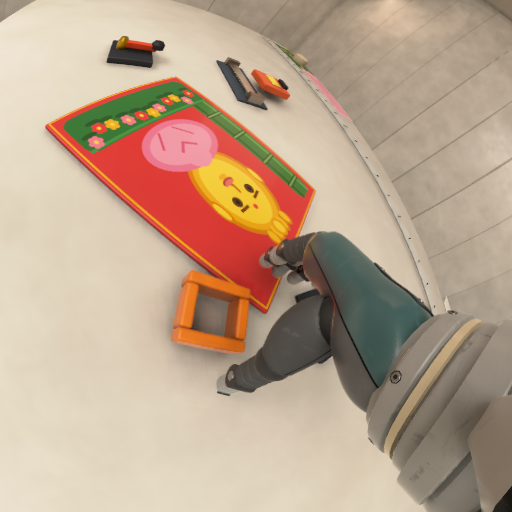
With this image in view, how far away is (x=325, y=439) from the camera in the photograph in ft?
0.708

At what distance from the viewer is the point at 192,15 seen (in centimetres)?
59.6

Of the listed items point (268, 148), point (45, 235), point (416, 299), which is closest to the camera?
point (416, 299)

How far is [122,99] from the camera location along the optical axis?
23.6 cm

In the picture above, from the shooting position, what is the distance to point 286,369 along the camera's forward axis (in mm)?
105

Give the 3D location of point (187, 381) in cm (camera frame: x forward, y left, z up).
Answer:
(17.2, 5.8, -10.5)

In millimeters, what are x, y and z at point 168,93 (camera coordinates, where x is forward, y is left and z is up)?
(290, 138, 256)

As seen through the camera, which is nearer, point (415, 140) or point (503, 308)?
point (503, 308)

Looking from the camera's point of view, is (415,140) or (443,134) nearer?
(443,134)

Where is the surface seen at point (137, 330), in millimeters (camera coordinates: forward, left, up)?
(167, 96, -60)

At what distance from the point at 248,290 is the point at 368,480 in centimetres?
37.3

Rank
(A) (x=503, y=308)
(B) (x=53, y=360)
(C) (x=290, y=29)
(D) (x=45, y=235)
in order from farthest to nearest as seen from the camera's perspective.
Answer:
(C) (x=290, y=29)
(A) (x=503, y=308)
(D) (x=45, y=235)
(B) (x=53, y=360)

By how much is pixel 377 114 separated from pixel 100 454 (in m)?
2.072

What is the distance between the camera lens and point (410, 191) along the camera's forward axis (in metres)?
1.341

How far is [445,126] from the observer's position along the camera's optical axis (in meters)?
1.029

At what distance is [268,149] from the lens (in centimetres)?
36.8

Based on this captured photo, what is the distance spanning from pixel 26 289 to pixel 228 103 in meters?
0.427

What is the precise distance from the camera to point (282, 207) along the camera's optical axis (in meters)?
0.322

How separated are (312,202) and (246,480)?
0.400 meters

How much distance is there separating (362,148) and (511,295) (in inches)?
53.38

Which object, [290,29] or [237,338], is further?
[290,29]

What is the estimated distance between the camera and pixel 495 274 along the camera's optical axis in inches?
36.06

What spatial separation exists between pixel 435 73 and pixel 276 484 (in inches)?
83.56
